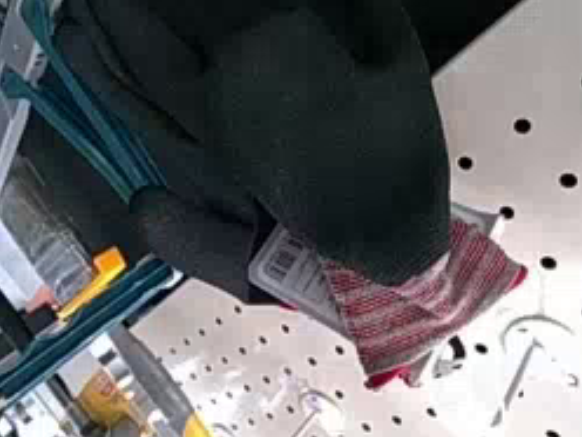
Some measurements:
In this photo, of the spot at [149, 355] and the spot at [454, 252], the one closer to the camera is the spot at [454, 252].
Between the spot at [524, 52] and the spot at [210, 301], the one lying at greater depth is the spot at [210, 301].
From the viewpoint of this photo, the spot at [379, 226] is 7.6 inches away.
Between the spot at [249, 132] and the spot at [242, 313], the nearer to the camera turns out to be the spot at [249, 132].
